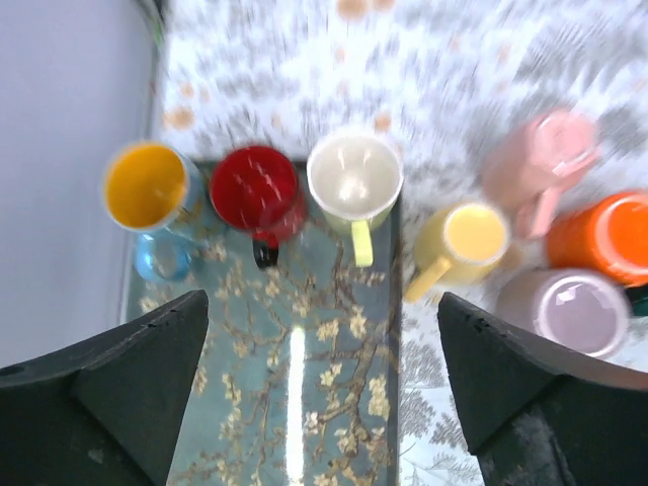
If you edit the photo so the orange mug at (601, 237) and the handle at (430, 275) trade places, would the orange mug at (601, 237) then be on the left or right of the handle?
left

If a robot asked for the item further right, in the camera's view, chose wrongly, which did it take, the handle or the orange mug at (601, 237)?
the handle

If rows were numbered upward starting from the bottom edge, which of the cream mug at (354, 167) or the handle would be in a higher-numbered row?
the cream mug

